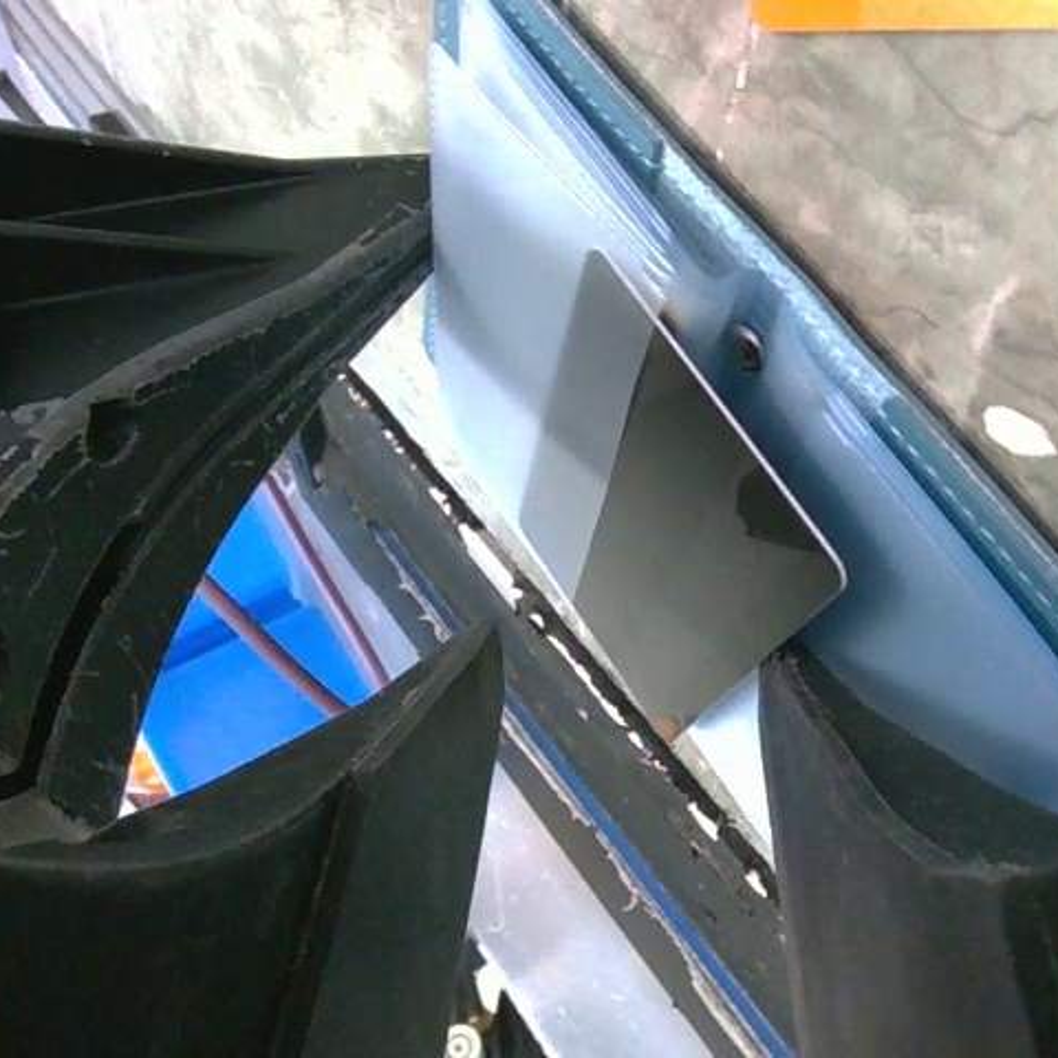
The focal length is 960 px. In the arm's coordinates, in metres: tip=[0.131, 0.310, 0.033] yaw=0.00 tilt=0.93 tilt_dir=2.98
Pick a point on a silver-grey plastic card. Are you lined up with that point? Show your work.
Silver-grey plastic card: at (702, 574)
Going straight down, the gripper lands at: (691, 608)
Gap right in the picture ≈ 0.003 m
Gap up in the picture ≈ 0.009 m
Picture right, in the arm's axes = (cos(yaw), sin(yaw)) = (cos(0.00), sin(0.00)) = (1.000, 0.000)
Picture up, in the arm's axes = (-sin(yaw), cos(yaw)) = (0.000, 1.000)
Move = gap right × picture right + gap up × picture up = 0.003 × (1.000, 0.000) + 0.009 × (0.000, 1.000) = (0.003, 0.009) m
Target = tip + move = (0.131, 0.310) + (0.003, 0.009) = (0.134, 0.319) m
Length of the move = √(0.003² + 0.009²) = 0.009 m
Lined up (within 0.02 m)? 0.009 < 0.02, so yes
